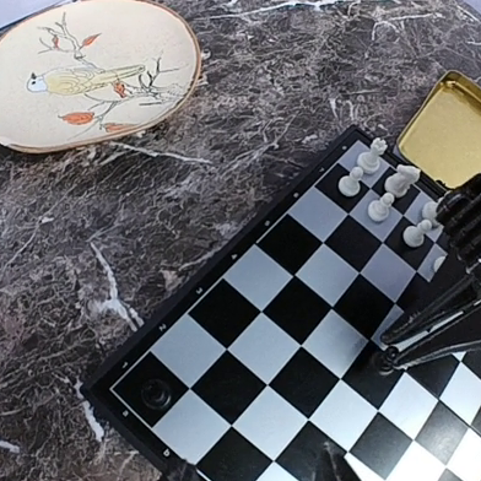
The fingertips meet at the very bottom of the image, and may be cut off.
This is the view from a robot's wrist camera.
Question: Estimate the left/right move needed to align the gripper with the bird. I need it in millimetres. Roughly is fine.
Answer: left by 164

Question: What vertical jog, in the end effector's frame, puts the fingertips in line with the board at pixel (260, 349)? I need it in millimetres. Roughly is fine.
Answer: down by 64

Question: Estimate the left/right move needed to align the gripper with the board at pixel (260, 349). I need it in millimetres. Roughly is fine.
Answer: right by 4

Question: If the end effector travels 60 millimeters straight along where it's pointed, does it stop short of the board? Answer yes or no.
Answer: Yes

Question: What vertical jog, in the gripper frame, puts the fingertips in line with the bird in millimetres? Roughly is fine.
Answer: up by 92

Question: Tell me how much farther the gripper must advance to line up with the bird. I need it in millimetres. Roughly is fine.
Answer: 284

